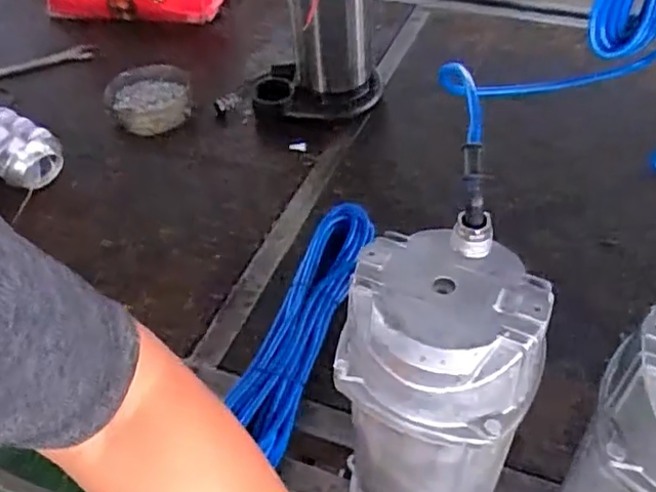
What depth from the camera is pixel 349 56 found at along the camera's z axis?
0.952 metres

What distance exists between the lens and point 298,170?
38.64 inches

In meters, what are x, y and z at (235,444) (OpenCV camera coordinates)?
(-0.057, 0.123, 0.399)

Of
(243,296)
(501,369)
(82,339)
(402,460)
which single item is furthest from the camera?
(243,296)

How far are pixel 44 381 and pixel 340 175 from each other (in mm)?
798

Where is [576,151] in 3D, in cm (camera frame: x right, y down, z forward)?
(35.8, -13.7, 93.0)

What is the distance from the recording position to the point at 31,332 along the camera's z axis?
0.969 ft

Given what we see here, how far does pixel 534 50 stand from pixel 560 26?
7.7 cm

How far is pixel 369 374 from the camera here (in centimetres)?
40.8

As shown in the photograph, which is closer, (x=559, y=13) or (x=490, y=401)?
(x=490, y=401)

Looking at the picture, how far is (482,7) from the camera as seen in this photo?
4.208 feet

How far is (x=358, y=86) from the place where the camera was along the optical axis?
1006 millimetres

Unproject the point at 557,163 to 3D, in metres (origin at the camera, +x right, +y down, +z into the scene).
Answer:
(0.334, -0.120, 0.942)

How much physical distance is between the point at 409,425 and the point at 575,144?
663mm

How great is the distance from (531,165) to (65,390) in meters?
0.791

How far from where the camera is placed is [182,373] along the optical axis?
39.2cm

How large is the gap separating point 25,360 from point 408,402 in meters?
0.215

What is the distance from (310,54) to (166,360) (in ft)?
2.371

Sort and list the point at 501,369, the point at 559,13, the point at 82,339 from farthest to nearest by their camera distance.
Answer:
the point at 559,13 → the point at 501,369 → the point at 82,339

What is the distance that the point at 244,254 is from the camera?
0.883 metres

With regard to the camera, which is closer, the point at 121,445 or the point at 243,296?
the point at 121,445

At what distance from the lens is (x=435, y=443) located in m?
0.406

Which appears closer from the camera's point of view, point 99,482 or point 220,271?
point 99,482
